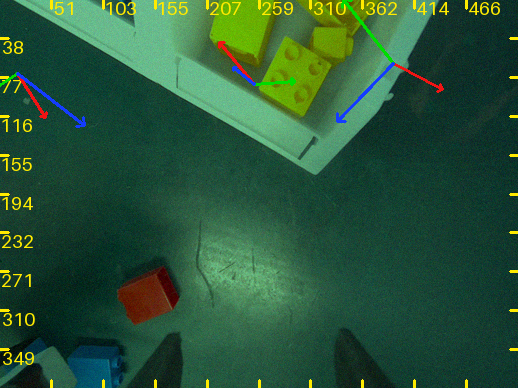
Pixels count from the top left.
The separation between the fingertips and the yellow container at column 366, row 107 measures 113 millimetres.
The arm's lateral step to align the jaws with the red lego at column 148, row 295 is 84 millimetres to the left.
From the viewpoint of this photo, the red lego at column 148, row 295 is 223 millimetres away.
